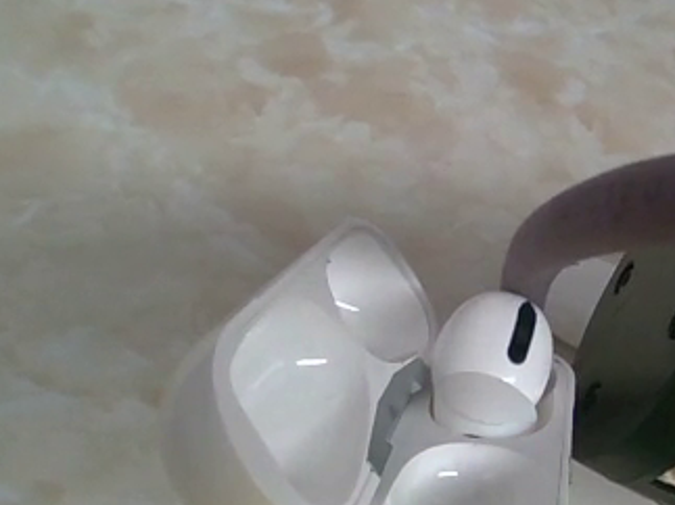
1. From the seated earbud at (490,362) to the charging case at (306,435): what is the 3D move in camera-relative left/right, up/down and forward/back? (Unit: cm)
1.8 cm left, 0.5 cm down, 2.0 cm back
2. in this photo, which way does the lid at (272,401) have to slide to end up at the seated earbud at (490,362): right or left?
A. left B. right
B.
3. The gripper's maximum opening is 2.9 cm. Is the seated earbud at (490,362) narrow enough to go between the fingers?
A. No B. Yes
B.
